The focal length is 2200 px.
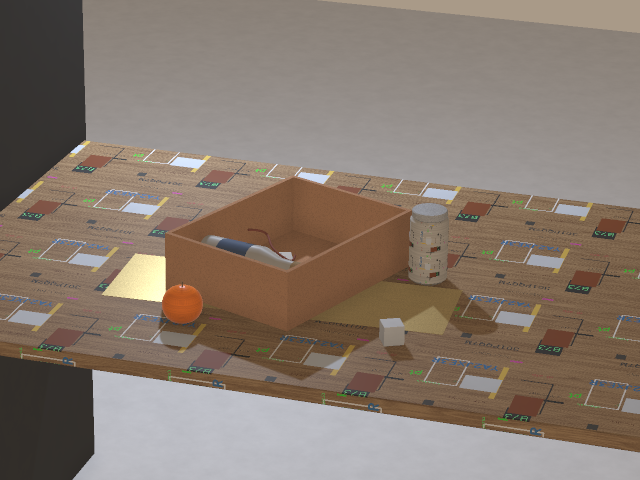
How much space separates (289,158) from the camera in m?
7.27

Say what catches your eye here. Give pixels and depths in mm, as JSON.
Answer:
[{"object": "cube", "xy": [391, 332], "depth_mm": 4058}]

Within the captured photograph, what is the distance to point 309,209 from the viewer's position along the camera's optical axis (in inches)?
178.08

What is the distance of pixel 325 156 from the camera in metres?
7.29

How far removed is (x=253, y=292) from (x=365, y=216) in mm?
393

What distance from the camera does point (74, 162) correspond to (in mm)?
4920

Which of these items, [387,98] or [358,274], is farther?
[387,98]

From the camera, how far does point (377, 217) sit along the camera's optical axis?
441.8 cm

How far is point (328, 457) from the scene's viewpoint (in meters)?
5.38

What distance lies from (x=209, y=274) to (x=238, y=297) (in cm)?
7.7

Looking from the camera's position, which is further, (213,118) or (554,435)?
(213,118)

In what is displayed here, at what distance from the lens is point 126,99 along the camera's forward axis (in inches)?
306.72

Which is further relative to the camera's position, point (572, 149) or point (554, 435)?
point (572, 149)

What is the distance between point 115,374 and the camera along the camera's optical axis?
5.78 m

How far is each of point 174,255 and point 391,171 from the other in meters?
2.99

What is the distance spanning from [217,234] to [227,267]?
209 millimetres

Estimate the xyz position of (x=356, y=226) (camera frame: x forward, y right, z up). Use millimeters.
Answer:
(4459, 74, 27)

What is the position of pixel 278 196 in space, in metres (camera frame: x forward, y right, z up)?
(4.497, -0.085, 0.089)
